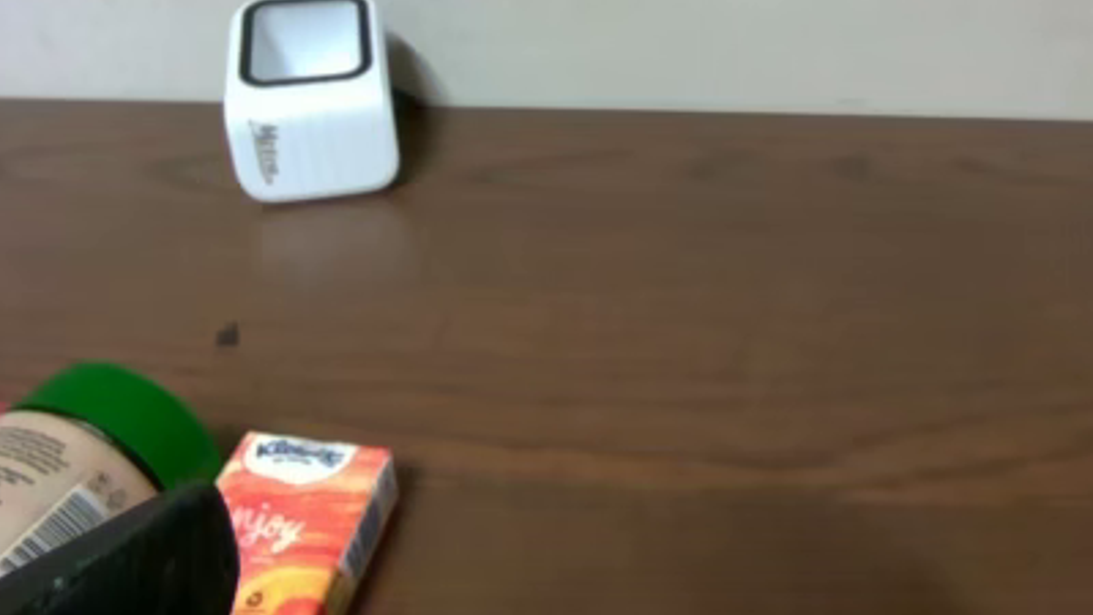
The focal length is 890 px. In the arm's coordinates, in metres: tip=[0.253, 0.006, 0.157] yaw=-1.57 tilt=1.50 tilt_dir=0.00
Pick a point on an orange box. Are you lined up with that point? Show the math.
Orange box: at (310, 493)
Going straight down, the gripper lands: below the picture
Error right in the picture ≈ -0.117 m
Error up in the picture ≈ 0.138 m
Picture right, in the arm's axes = (cos(yaw), sin(yaw)) = (cos(-1.57), sin(-1.57)) = (0.001, -1.000)
Picture up, in the arm's axes = (-sin(yaw), cos(yaw)) = (1.000, 0.001)
Move = error right × picture right + error up × picture up = -0.117 × (0.001, -1.000) + 0.138 × (1.000, 0.001) = (0.138, 0.117) m
Target = tip + move = (0.253, 0.006) + (0.138, 0.117) = (0.391, 0.123) m
Length of the move = √(0.138² + 0.117²) = 0.181 m
Lined up (within 0.02 m)? 0.181 ≥ 0.02, so no
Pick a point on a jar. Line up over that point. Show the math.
Jar: at (97, 441)
Going straight down, the gripper lands: below the picture
Error right in the picture ≈ -0.168 m
Error up in the picture ≈ 0.126 m
Picture right, in the arm's axes = (cos(yaw), sin(yaw)) = (cos(-1.57), sin(-1.57)) = (0.001, -1.000)
Picture up, in the arm's axes = (-sin(yaw), cos(yaw)) = (1.000, 0.001)
Move = error right × picture right + error up × picture up = -0.168 × (0.001, -1.000) + 0.126 × (1.000, 0.001) = (0.126, 0.168) m
Target = tip + move = (0.253, 0.006) + (0.126, 0.168) = (0.379, 0.174) m
Length of the move = √(0.126² + 0.168²) = 0.210 m
Lined up to begin with (within 0.02 m)? 0.210 ≥ 0.02, so no
